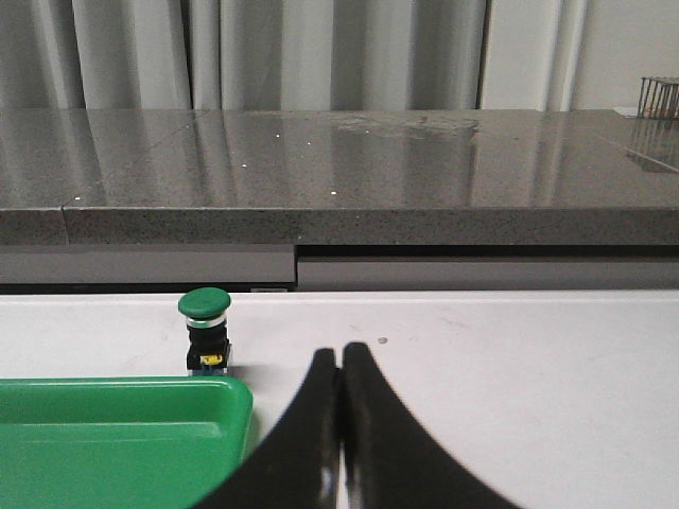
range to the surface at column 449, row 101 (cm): 110.2
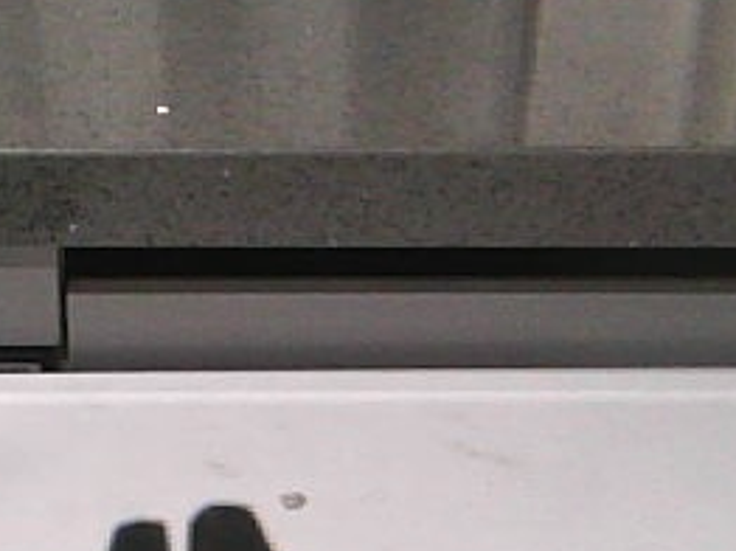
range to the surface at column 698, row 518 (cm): 49.8
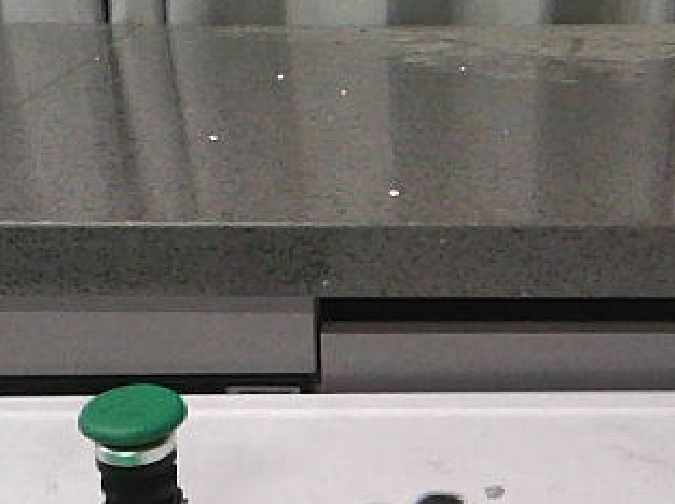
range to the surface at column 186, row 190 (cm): 58.2
